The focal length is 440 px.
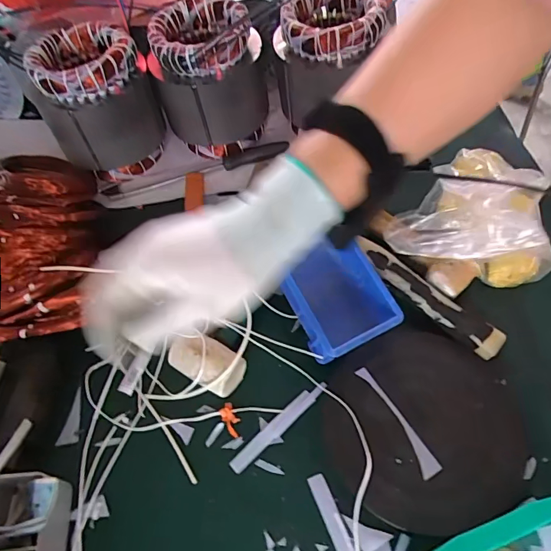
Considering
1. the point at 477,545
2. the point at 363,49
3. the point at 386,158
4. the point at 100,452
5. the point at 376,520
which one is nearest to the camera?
the point at 386,158

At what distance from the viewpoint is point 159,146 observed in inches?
27.08

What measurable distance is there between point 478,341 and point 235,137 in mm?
438

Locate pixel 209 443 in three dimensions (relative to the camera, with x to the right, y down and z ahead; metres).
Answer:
(-0.069, 0.176, 0.457)

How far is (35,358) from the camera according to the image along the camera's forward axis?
482 mm

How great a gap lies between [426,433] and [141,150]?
545mm

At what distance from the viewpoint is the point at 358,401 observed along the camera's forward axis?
46.1cm

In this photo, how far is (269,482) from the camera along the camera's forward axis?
1.430ft

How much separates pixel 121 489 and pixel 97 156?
43.4 cm

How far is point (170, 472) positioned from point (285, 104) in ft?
1.708

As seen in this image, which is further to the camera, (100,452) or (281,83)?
(281,83)

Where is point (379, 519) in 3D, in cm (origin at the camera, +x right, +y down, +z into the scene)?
(9.7, 22.9, 41.0)

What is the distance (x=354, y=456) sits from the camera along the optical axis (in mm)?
433

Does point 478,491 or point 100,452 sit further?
point 100,452

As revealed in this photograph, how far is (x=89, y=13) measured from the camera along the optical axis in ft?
2.005

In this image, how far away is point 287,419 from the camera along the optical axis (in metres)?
0.466

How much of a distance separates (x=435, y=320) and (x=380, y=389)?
101mm

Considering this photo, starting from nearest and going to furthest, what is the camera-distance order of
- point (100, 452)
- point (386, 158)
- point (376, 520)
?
point (386, 158), point (376, 520), point (100, 452)

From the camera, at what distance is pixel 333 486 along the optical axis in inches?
16.87

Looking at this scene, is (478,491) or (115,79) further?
(115,79)

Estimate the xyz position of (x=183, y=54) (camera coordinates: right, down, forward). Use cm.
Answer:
(-11.6, -28.0, 55.3)

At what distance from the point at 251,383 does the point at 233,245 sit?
27.0 centimetres

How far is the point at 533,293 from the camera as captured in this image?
19.87 inches
